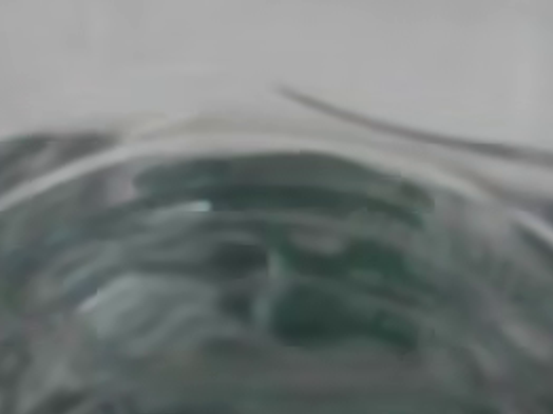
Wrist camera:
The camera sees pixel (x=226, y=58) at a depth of 31.1 cm.
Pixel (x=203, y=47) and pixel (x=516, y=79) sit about 9.4 cm from each other.
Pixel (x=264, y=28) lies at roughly 32.6 cm from the camera.
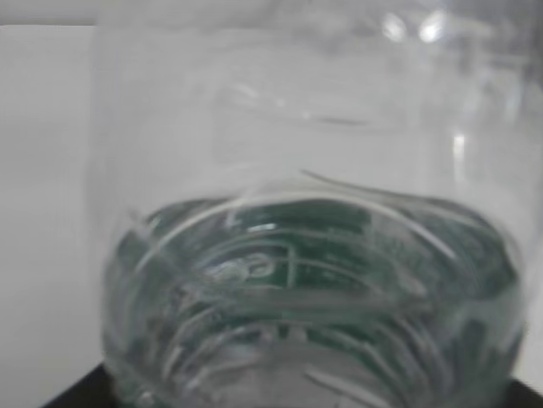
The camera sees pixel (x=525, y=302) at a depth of 21.5 cm.
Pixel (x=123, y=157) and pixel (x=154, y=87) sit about 10.8 cm from each other.
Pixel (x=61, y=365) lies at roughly 17.8 cm from the camera.
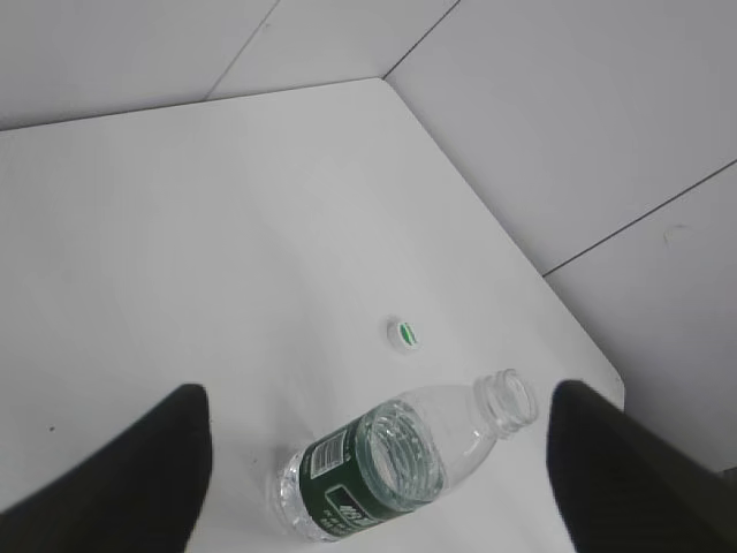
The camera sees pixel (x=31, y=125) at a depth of 40.7 cm.
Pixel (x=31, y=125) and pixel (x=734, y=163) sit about 75.6 cm from each other.
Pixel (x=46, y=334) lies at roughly 33.2 cm from the camera.
